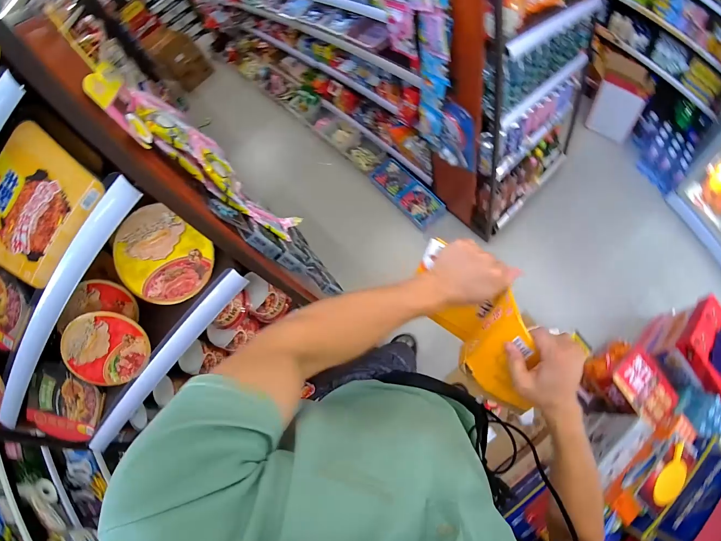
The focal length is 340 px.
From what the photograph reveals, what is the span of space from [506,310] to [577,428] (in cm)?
18.9

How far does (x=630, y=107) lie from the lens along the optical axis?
118.9 cm

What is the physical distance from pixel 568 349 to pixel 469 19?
0.69 meters

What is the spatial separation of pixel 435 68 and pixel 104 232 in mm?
805

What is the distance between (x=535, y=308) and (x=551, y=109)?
88.7cm

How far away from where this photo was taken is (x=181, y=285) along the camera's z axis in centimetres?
52.5

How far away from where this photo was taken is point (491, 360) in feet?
1.38

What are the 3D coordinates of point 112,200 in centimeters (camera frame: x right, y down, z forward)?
(-31.4, -8.6, 33.2)

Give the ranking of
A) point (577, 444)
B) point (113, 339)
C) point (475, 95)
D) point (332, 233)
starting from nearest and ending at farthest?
point (577, 444)
point (113, 339)
point (475, 95)
point (332, 233)

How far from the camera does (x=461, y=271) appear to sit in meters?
0.43

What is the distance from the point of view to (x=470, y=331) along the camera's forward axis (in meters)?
0.49

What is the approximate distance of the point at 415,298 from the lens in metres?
0.43

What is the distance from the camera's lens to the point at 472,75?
72.0 centimetres

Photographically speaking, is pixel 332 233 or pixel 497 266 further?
pixel 332 233

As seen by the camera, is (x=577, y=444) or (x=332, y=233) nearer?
(x=577, y=444)

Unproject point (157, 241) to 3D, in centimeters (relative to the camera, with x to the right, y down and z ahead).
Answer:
(-33.1, -4.5, 47.7)

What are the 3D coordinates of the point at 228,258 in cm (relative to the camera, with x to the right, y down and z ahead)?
(-22.5, -1.9, 54.4)

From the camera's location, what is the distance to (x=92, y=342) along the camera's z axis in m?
0.42

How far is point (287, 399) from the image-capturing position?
292 millimetres

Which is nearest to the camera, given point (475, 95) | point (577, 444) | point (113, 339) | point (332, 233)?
point (577, 444)

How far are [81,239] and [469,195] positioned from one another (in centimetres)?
128.0

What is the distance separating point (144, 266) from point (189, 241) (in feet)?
0.31

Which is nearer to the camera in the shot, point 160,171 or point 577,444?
point 577,444
